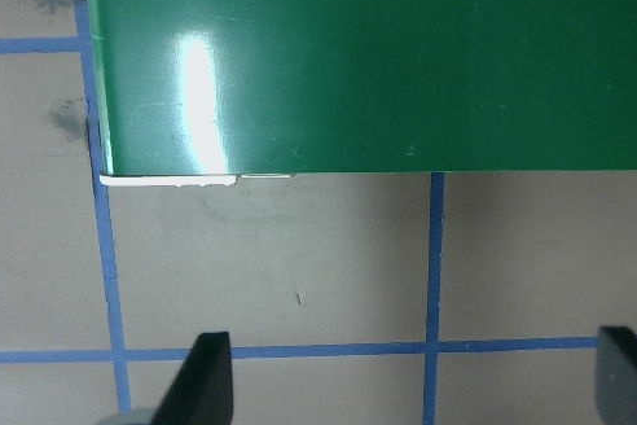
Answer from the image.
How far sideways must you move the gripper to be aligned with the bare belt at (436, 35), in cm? right: 3.0
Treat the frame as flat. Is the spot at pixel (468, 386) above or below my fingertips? below
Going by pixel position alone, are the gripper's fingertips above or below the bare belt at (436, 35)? below
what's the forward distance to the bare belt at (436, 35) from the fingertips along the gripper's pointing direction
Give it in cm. 19.4
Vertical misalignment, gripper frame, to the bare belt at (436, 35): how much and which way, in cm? up: 9.1
